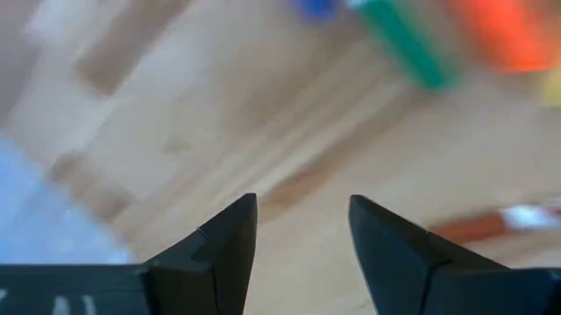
Prompt: From what the wrist cam shows, up or down to be dead-on the orange marker @ (501, 21)?
Response: Up

Prompt: Please say if the orange marker @ (501, 21) is on the left or right of the tool.
Response: Right

Prompt: Quick one: depth of the orange marker @ (501, 21)? In cm, please.
Response: 10.3 centimeters

